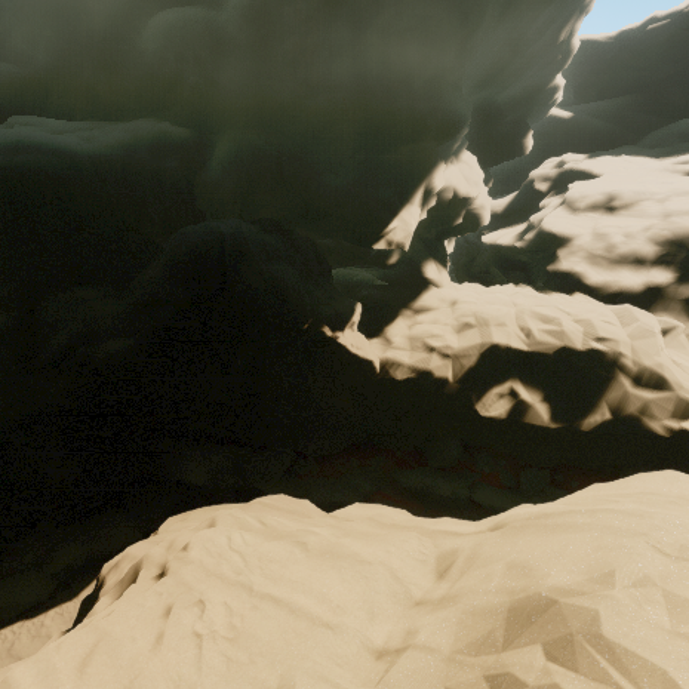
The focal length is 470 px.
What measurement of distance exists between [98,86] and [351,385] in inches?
974

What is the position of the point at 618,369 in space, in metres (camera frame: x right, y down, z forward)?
(10.79, 0.89, 19.25)

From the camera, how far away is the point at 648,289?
22623 mm

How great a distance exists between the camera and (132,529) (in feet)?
55.7

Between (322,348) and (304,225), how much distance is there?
223 inches

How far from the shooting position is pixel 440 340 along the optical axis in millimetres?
20622

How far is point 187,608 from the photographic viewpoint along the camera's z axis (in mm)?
6796

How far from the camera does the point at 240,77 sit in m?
22.7

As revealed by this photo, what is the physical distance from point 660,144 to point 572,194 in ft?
52.7

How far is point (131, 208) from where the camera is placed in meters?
19.8

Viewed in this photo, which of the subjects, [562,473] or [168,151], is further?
[168,151]

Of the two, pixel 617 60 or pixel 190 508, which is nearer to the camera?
pixel 190 508

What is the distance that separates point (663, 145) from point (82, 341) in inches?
1681

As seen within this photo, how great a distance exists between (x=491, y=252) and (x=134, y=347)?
83.8 feet

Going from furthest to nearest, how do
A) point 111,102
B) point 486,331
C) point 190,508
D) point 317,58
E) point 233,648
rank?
1. point 111,102
2. point 317,58
3. point 486,331
4. point 190,508
5. point 233,648

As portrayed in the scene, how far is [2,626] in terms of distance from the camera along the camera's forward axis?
13.9 m

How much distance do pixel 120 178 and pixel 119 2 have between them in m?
15.1

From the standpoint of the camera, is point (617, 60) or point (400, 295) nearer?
point (400, 295)

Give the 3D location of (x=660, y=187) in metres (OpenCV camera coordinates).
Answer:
(18.02, -9.08, 26.91)

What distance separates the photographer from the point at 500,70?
2917 centimetres

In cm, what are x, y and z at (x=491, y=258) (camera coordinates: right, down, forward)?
(1031, -619, 3335)

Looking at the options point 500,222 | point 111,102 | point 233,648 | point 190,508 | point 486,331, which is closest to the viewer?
point 233,648

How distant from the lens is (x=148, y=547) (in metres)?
10.8
